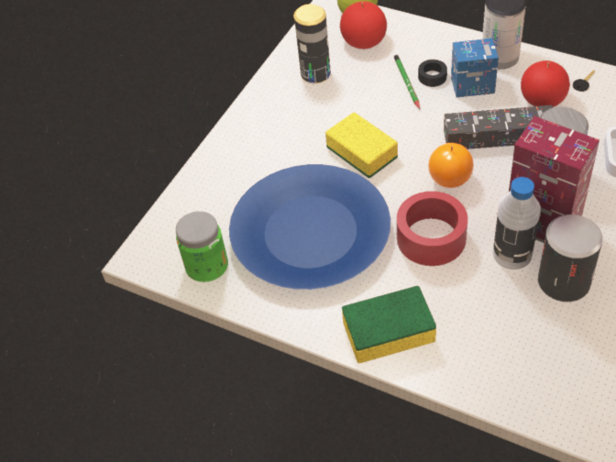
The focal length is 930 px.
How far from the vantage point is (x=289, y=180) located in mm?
1450

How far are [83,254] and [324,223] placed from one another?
4.302 feet

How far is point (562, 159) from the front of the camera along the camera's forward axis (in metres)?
1.218

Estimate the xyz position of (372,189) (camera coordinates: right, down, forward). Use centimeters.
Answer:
(9.9, -6.4, 141.7)

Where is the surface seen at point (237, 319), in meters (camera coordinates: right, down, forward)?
(-0.099, 0.125, 1.311)

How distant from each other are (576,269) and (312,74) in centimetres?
59.9

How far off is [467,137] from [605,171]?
8.66 inches

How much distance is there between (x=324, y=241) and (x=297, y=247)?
40mm

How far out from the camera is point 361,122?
1.489 meters

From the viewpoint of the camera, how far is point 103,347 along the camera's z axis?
2.352 metres

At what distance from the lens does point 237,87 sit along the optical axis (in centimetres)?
292.7

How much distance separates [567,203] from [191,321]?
1324mm

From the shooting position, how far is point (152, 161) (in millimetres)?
2751

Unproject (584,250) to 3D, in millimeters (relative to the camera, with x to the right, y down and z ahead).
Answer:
(362, 26, 1201)

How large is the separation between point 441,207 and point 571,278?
0.229m

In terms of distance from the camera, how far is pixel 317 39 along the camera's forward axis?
153.2 centimetres

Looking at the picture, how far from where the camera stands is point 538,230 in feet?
4.388

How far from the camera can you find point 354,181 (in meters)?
1.434
